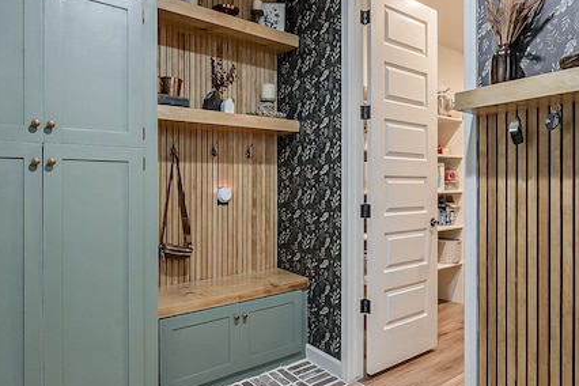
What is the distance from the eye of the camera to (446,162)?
4.33 m

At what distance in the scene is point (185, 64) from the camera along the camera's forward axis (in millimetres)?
2759

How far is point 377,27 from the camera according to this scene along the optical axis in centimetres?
259

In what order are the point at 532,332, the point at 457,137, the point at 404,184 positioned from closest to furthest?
the point at 532,332, the point at 404,184, the point at 457,137

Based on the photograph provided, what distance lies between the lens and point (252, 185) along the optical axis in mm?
3087

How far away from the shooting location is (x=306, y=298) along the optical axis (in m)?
2.90

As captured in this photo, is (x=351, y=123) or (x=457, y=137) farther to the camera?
(x=457, y=137)

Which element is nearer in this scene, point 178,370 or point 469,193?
point 469,193

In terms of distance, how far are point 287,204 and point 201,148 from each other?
0.77 meters

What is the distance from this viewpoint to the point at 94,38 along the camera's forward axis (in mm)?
1874

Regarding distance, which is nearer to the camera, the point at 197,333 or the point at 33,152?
the point at 33,152

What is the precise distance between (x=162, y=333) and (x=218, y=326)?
1.12 ft

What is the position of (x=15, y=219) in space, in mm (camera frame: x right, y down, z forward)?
(-1130, 108, 1718)

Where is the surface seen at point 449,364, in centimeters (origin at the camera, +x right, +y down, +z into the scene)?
(112, 120, 285)

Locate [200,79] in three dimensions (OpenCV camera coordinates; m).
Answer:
(-0.61, -0.79, 2.83)

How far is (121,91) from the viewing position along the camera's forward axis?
196cm

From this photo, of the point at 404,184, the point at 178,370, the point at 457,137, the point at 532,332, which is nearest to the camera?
the point at 532,332

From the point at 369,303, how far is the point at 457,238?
204 centimetres

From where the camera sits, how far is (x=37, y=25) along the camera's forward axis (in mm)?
1730

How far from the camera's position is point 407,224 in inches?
110

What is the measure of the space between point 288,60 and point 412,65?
0.91 m

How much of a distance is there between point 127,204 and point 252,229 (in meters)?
1.23

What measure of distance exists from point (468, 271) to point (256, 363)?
1491 mm
